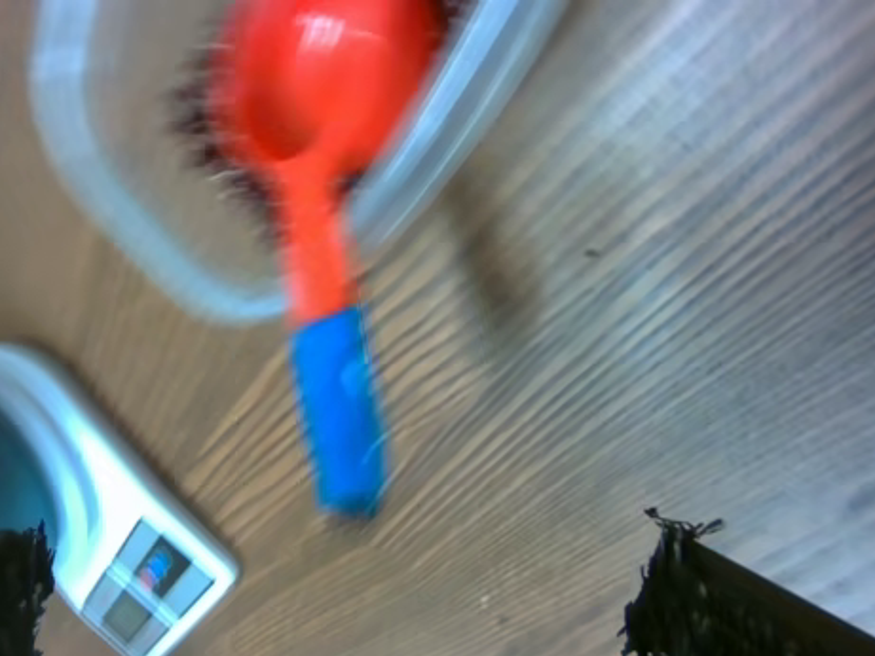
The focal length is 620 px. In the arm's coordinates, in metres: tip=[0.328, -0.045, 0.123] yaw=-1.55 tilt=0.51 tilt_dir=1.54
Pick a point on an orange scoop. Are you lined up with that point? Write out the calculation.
Orange scoop: pixel (329, 57)
Where the gripper would land: (557, 298)
Gap right in the image ≈ -0.054 m
Gap up in the image ≈ 0.073 m
Image right, in the arm's axes = (cos(yaw), sin(yaw)) = (cos(-1.55), sin(-1.55)) = (0.021, -1.000)
Image up, in the arm's axes = (-sin(yaw), cos(yaw)) = (1.000, 0.021)
Move = gap right × image right + gap up × image up = -0.054 × (0.021, -1.000) + 0.073 × (1.000, 0.021) = (0.072, 0.056) m
New position = tip + move = (0.328, -0.045) + (0.072, 0.056) = (0.400, 0.011) m
Length of the move = √(0.072² + 0.056²) = 0.091 m
Lined up (within 0.02 m)? 0.091 ≥ 0.02, so no
